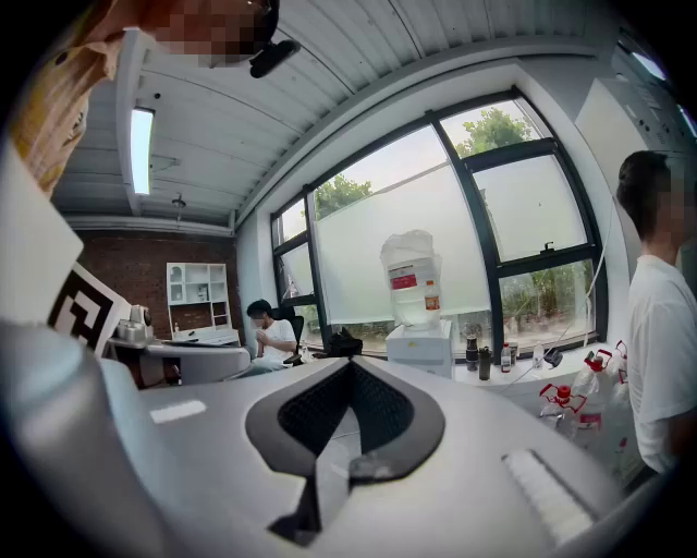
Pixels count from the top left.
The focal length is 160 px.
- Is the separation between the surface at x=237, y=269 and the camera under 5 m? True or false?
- true
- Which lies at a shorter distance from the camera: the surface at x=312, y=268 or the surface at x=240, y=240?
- Closer: the surface at x=312, y=268
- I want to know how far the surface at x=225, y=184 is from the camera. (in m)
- The surface at x=225, y=184 sits about 1.9 m away.
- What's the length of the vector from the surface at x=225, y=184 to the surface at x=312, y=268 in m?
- I get 1.8 m.
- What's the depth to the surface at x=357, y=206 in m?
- 1.6 m.
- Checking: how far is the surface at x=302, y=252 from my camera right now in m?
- Looks like 2.2 m.
